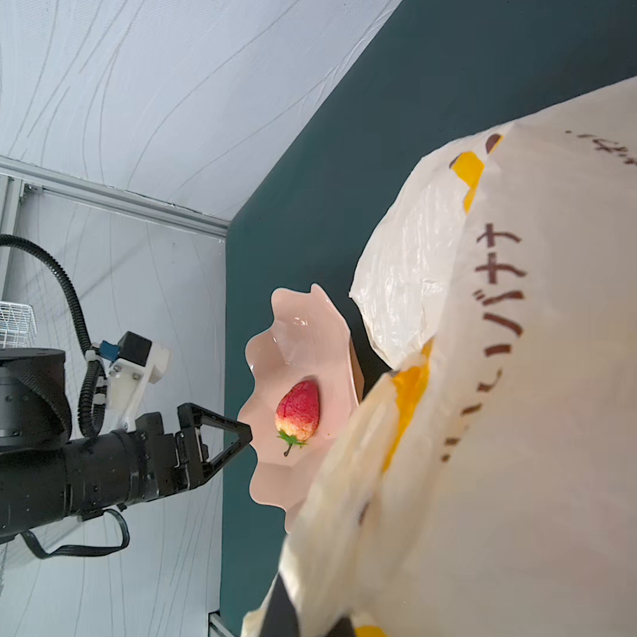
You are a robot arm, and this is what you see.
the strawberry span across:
5.6 cm.
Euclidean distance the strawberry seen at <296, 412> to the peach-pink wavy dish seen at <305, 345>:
8.5 cm.
